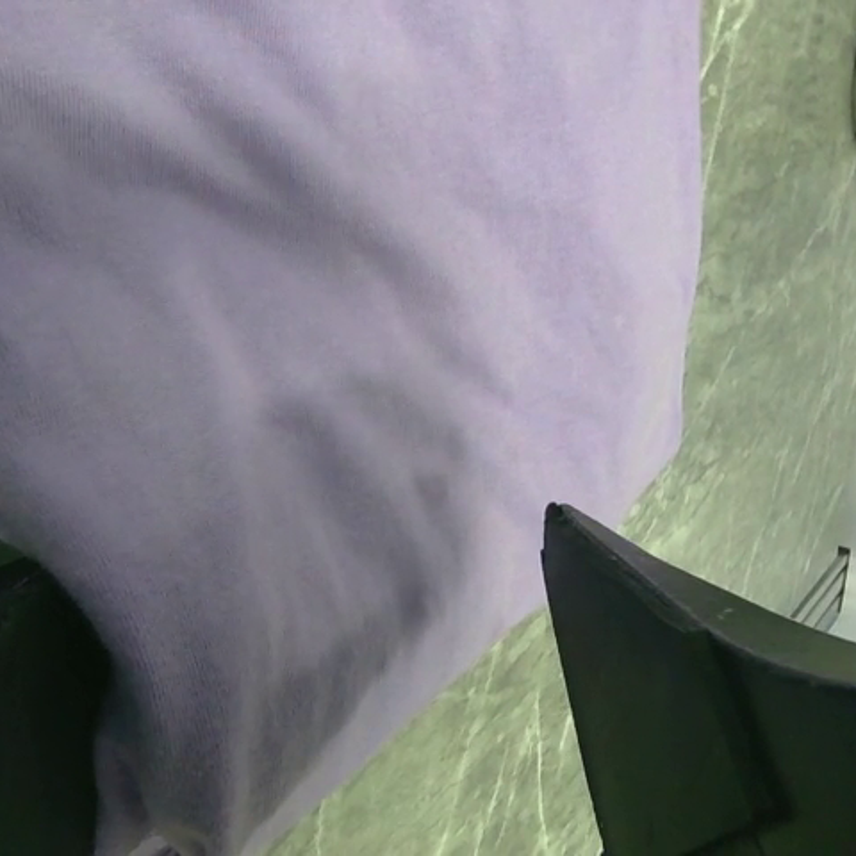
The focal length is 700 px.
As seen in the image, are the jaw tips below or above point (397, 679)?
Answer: Above.
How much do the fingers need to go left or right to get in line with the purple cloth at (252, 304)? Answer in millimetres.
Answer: Left: 19 millimetres.
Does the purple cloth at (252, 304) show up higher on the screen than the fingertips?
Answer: Yes.
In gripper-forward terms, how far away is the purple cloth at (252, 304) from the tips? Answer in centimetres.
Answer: 2.3 centimetres.
